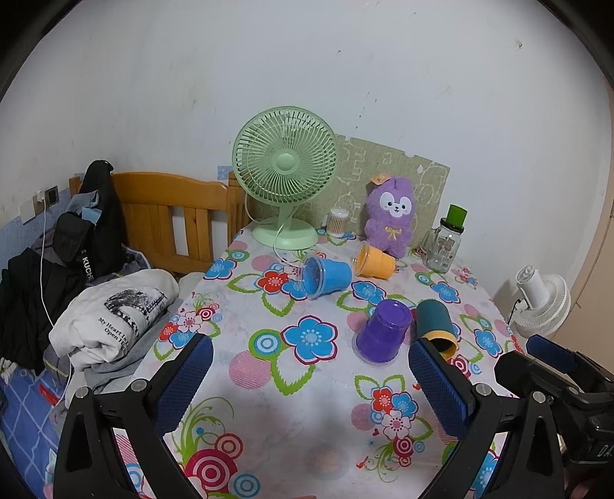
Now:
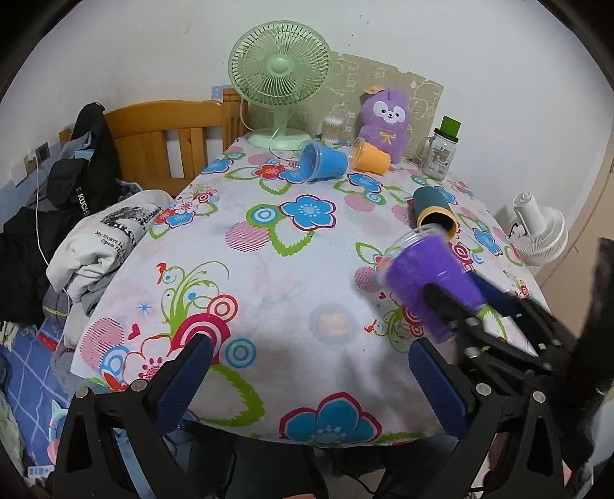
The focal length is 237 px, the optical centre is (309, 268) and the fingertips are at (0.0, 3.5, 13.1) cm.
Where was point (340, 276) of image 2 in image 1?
[337, 415]
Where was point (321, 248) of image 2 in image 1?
[321, 385]
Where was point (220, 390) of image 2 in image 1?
out of view
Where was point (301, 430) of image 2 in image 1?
out of view
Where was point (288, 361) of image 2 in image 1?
[287, 490]
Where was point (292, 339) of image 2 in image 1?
[291, 475]
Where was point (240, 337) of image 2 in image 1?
[245, 473]
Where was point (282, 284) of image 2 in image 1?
[283, 424]
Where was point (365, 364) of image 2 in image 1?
[353, 495]
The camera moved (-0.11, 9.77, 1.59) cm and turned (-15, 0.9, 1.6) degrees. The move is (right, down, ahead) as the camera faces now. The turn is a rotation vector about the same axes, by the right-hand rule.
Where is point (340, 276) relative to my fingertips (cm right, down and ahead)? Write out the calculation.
Match in image 1: (337, 415)
Lens distortion: too large to triangulate
Estimated depth ≈ 26.3 cm
Right of the camera = (x − centre x) × depth ÷ focal length = (340 − 309) × 26.3 ÷ 237 = 3.4 cm
Down from the camera = (y − centre y) × depth ÷ focal length = (276 − 268) × 26.3 ÷ 237 = 0.9 cm
From the fingertips = (right, down, depth) − fingertips = (3.4, 0.9, 26.3) − (0.0, 3.5, 13.1) = (3.4, -2.6, 13.2) cm
Would closing now pinch that exact spot? no
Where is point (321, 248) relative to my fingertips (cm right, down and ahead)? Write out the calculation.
Match in image 1: (321, 385)
Lens distortion: too large to triangulate
Estimated depth ≈ 29.1 cm
Right of the camera = (x − centre x) × depth ÷ focal length = (321 − 309) × 29.1 ÷ 237 = 1.5 cm
Down from the camera = (y − centre y) × depth ÷ focal length = (248 − 268) × 29.1 ÷ 237 = -2.5 cm
From the fingertips = (right, down, depth) − fingertips = (1.5, -2.5, 29.1) − (0.0, 3.5, 13.1) = (1.5, -6.0, 16.0) cm
Would closing now pinch that exact spot? no
